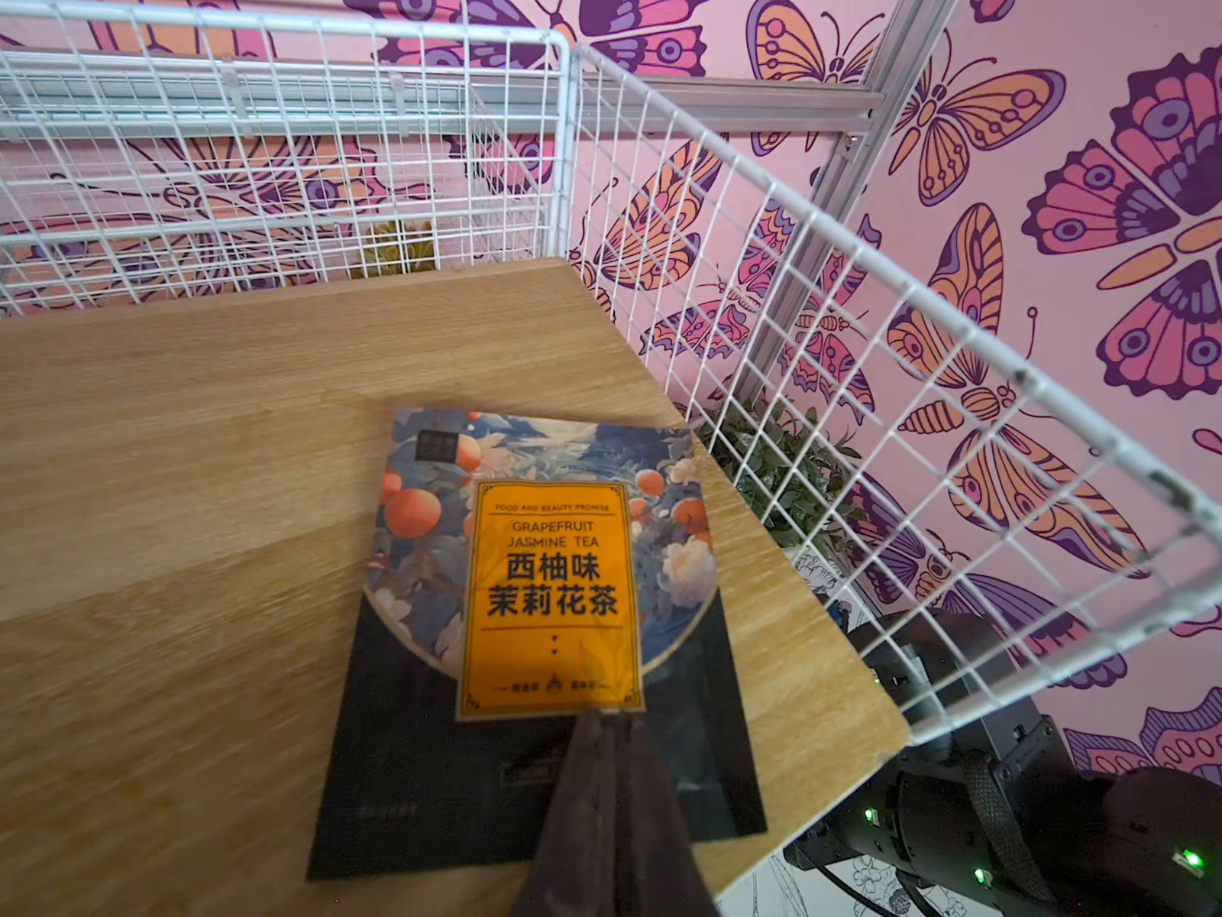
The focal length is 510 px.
Q: Is the orange-label tea bag's width under 2 centimeters?
A: No.
Q: What is the depth value of the orange-label tea bag? (in centimeters)
A: About 10.5 centimeters.
